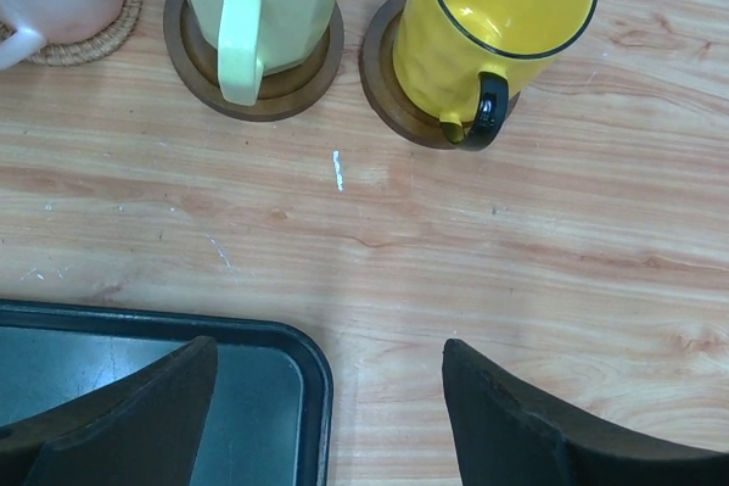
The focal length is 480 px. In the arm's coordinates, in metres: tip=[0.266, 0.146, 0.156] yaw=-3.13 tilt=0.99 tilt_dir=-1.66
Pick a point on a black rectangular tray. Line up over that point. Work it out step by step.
Black rectangular tray: at (267, 402)
Going straight down, the gripper lands at: (303, 348)
Offset right in the picture: about -0.019 m
Offset up in the picture: about -0.032 m
Picture right, in the arm's axes = (cos(yaw), sin(yaw)) = (cos(-3.13), sin(-3.13)) = (-1.000, -0.012)
Picture up, in the arm's axes = (-sin(yaw), cos(yaw)) = (0.012, -1.000)
Move = offset right * picture right + offset up * picture up = -0.019 * (-1.000, -0.012) + (-0.032) * (0.012, -1.000) = (0.019, 0.032) m
New position = tip + move = (0.266, 0.146) + (0.019, 0.032) = (0.285, 0.178) m
Length of the move = sqrt(0.019^2 + 0.032^2) = 0.037 m
Lined up before the move (within 0.02 m)? 0.037 >= 0.02, so no
